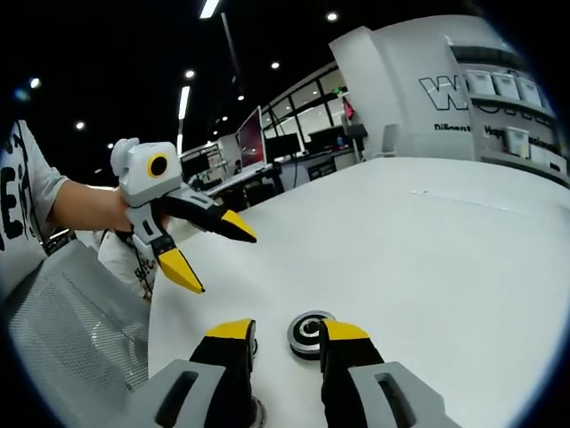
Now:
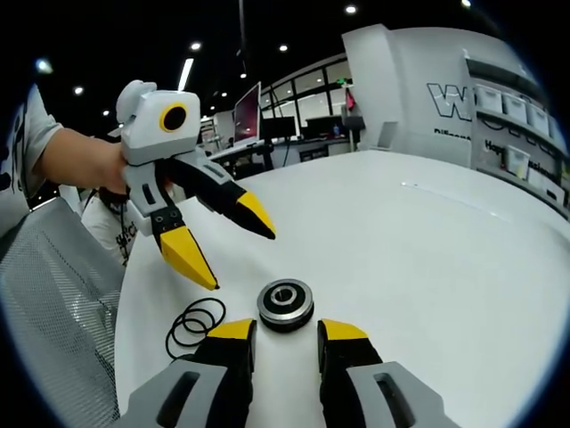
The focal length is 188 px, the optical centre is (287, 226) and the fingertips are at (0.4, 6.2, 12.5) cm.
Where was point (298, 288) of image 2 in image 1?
[322, 318]
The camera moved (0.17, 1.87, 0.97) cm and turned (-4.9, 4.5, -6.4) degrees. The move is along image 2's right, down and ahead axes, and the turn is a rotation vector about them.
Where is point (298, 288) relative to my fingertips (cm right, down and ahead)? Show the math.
Same point in image 1: (322, 318)
Lens distortion: too large to triangulate
Depth by eye ≈ 13.7 cm
Right of the camera ≈ 0.9 cm
Down from the camera ≈ 4.7 cm
Offset = (right, down, depth) − fingertips = (0.9, 4.7, 13.7) − (0.4, 6.2, 12.5) = (0.5, -1.5, 1.2) cm
Between the fingers? maybe
